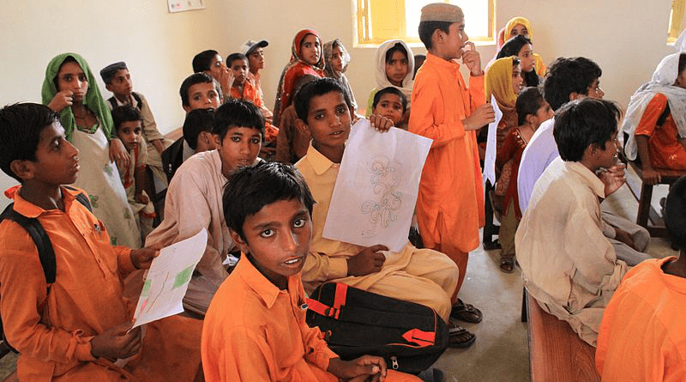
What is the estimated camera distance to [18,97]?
12.0 ft

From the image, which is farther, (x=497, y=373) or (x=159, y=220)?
(x=159, y=220)

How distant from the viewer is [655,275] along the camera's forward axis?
1.27 meters

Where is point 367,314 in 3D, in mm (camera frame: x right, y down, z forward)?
(85, 430, 1843)

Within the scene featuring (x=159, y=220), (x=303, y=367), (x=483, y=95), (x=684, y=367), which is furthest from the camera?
(x=159, y=220)

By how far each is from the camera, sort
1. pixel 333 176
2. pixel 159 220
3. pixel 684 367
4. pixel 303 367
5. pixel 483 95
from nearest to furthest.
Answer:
1. pixel 684 367
2. pixel 303 367
3. pixel 333 176
4. pixel 483 95
5. pixel 159 220

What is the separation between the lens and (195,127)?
9.61 ft

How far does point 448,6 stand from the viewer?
2.34 m

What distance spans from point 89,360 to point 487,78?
3.26 m

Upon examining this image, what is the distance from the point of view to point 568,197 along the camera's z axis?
1.82 metres

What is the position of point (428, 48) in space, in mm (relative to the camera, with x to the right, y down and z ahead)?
(395, -659, 2453)

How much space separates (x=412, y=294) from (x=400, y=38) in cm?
499

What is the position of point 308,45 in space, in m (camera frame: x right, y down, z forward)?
(-0.28, -1.18, 4.29)

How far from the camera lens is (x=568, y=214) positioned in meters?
1.82

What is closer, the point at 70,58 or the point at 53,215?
the point at 53,215

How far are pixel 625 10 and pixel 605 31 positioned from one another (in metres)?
0.27

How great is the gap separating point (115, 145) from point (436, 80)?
6.36ft

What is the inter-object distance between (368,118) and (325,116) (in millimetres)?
180

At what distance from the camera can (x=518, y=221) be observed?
3.15 meters

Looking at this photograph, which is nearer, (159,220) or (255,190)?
(255,190)

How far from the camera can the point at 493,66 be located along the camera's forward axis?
392 cm

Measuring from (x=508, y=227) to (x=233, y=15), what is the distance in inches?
194

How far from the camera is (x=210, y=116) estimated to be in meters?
2.85
